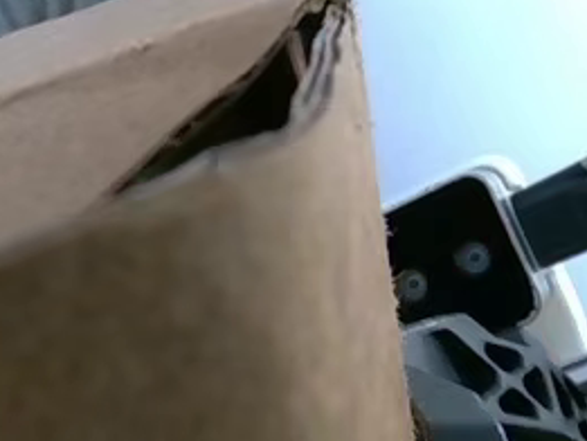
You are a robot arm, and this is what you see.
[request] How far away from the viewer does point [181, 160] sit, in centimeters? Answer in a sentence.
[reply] The camera sees point [181, 160] at a depth of 6 centimeters.
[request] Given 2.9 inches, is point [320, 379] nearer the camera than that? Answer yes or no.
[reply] Yes.
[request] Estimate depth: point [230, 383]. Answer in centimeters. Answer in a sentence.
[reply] The camera is separated from point [230, 383] by 5 centimeters.
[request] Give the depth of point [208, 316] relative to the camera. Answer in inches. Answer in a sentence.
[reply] The depth of point [208, 316] is 2 inches.
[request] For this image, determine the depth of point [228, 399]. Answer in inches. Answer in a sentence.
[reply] The distance between the lens and point [228, 399] is 2 inches.
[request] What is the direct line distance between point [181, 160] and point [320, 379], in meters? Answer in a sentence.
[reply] In the real scene, point [181, 160] and point [320, 379] are separated by 0.02 meters, point to point.
